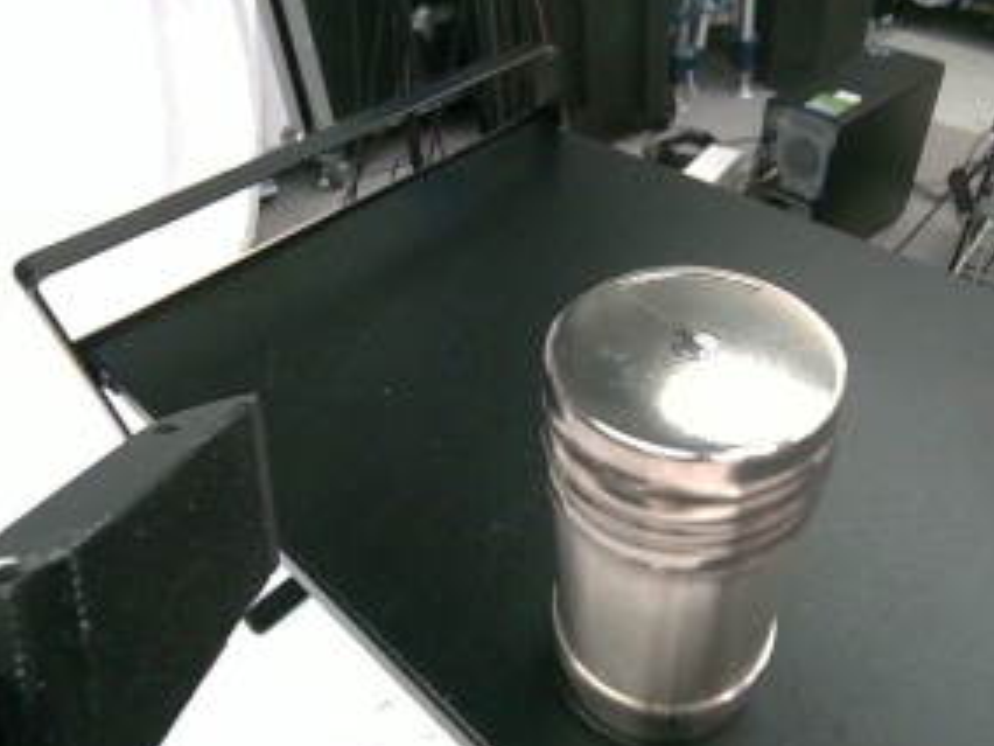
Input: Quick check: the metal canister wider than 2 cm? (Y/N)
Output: Y
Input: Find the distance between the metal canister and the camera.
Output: 10.1 cm
